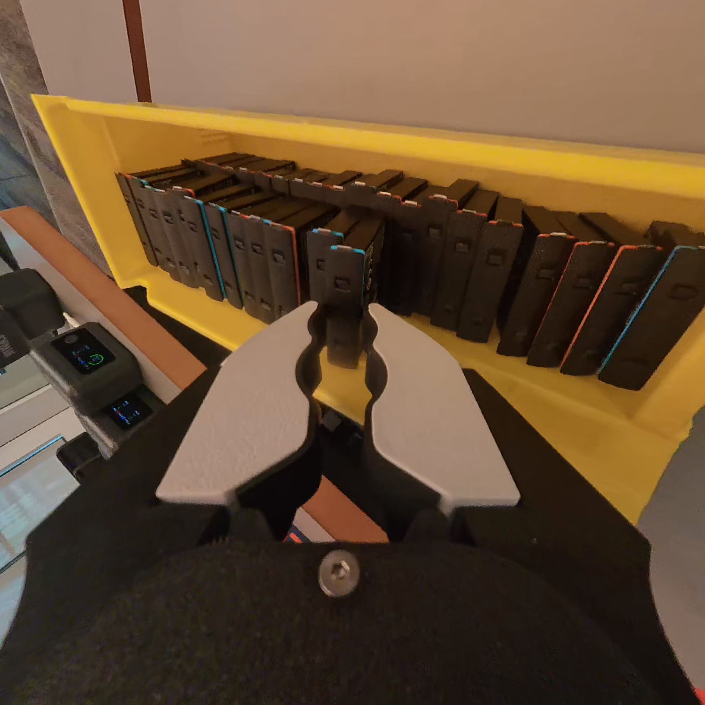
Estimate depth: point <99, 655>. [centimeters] 4.3 cm.
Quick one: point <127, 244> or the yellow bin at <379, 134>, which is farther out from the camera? Point <127, 244>.
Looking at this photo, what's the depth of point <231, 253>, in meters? 0.170 m.
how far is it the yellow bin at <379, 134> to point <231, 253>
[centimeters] 11.6 cm.
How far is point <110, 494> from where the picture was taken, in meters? 0.063 m.
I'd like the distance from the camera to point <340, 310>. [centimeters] 13.9 cm.
